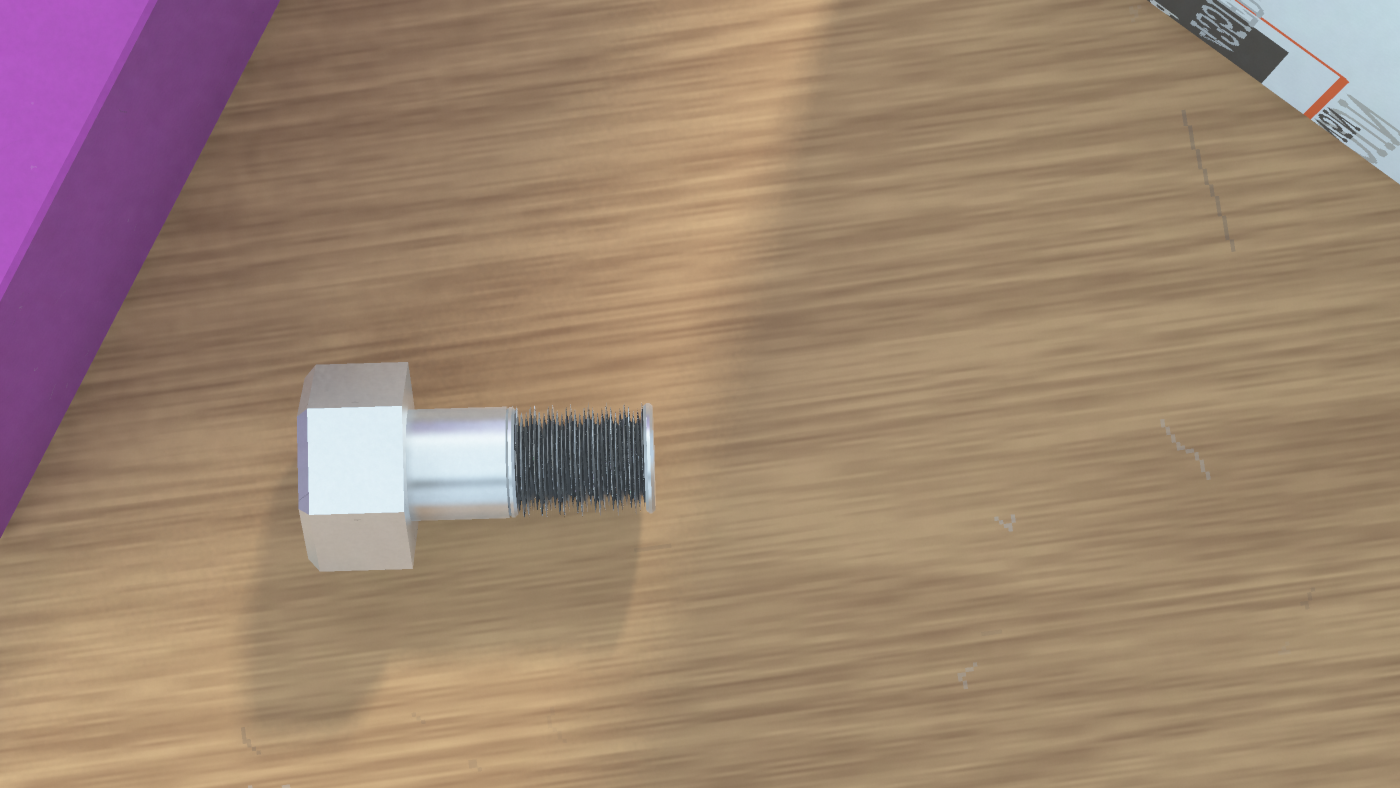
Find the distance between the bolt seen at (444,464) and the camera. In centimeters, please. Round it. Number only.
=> 49
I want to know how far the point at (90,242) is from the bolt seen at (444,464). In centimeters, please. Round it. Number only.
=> 6
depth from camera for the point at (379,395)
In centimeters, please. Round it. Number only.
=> 49
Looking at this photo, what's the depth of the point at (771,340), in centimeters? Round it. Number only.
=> 51
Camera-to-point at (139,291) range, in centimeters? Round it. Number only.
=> 51
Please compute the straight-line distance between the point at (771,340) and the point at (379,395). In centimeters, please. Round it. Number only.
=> 6
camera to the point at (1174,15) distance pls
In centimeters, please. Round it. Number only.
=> 51
